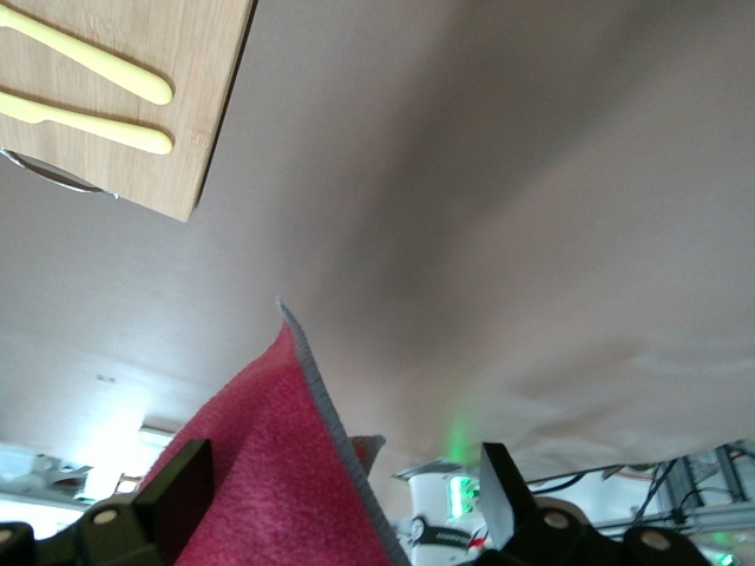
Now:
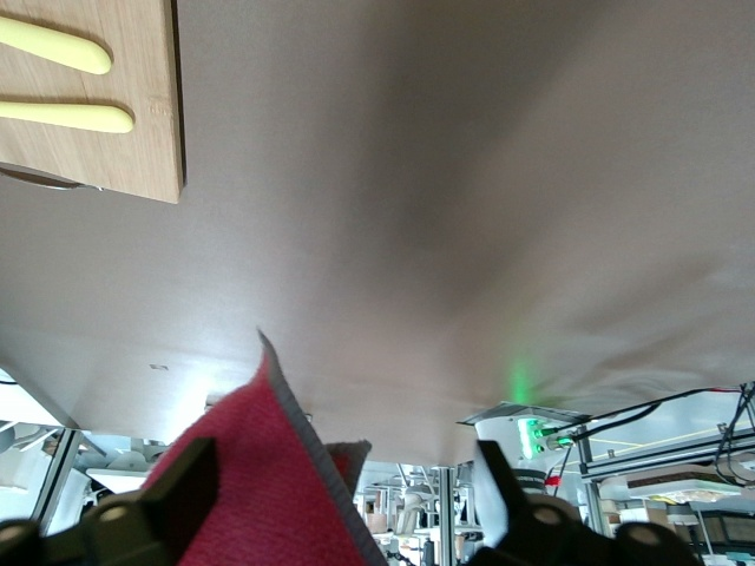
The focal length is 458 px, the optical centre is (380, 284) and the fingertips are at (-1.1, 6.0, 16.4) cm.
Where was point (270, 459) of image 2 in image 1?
[292, 437]
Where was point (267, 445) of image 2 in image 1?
[289, 422]
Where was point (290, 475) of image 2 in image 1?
[313, 456]
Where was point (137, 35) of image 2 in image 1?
[201, 81]
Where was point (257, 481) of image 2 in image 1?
[279, 459]
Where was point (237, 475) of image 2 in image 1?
[257, 452]
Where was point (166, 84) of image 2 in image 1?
[213, 122]
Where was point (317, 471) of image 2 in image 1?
[339, 454]
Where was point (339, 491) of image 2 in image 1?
[358, 476]
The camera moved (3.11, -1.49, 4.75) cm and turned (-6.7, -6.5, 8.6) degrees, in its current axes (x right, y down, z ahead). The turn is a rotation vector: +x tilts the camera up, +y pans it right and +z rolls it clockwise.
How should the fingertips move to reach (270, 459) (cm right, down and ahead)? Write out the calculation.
In image 1: (292, 437)
Lens distortion: small
With the camera's turn undone = (292, 437) rotated by (6.7, 6.5, -8.6) degrees = (366, 385)
Parallax in x = 366 − 270 = 96 px
Pixels from centre = 366 − 380 = -14 px
Depth = (focal length × move right − pixels from centre × move ahead) / parallax = (458 × 3.11 − (-14) × 4.75) / 96 = (1424.38 − (-66.5)) / 96 = 1490.88 / 96 = 15.5 cm
Right of the camera = (x − centre x) × depth / focal length = (270 − 380) × 15.5 / 458 = -3.7 cm
Down from the camera = (y − centre y) × depth / focal length = (459 − 284) × 15.5 / 458 = 5.9 cm
Offset = (right, down, depth) − fingertips = (-3.7, 5.9, 15.5) − (-1.1, 6.0, 16.4) = (-2.6, -0.1, -0.9) cm
Is that point where the fingertips would close? maybe
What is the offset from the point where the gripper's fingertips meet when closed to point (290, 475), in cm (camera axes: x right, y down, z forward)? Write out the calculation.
In image 1: (313, 456)
Lens distortion: small
With the camera's turn undone = (313, 456) rotated by (6.7, 6.5, -8.6) degrees = (388, 400)
Parallax in x = 388 − 290 = 98 px
Pixels from centre = 388 − 380 = 8 px
Depth = (focal length × move right − pixels from centre × move ahead) / parallax = (458 × 3.11 − 8 × 4.75) / 98 = (1424.38 − 38) / 98 = 1386.38 / 98 = 14.1 cm
Right of the camera = (x − centre x) × depth / focal length = (290 − 380) × 14.1 / 458 = -2.8 cm
Down from the camera = (y − centre y) × depth / focal length = (475 − 284) × 14.1 / 458 = 5.9 cm
Offset = (right, down, depth) − fingertips = (-2.8, 5.9, 14.1) − (-1.1, 6.0, 16.4) = (-1.7, -0.1, -2.3) cm
Is that point where the fingertips would close? yes
